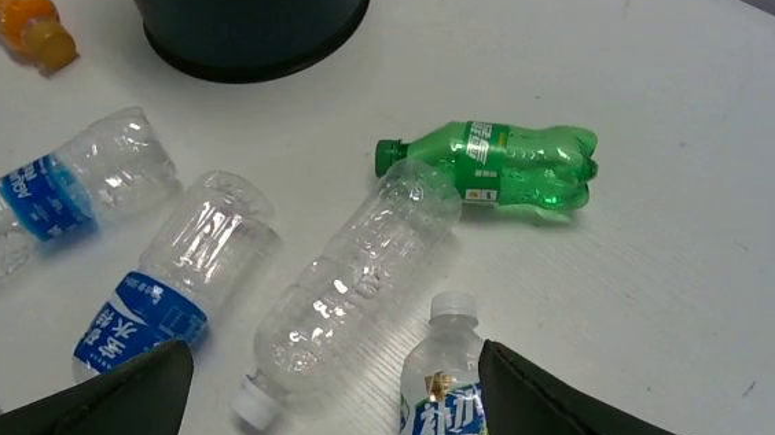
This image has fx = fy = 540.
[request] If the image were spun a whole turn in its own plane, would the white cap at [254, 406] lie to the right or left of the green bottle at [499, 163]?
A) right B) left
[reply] B)
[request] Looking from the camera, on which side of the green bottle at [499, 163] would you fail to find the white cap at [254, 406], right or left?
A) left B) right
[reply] B)
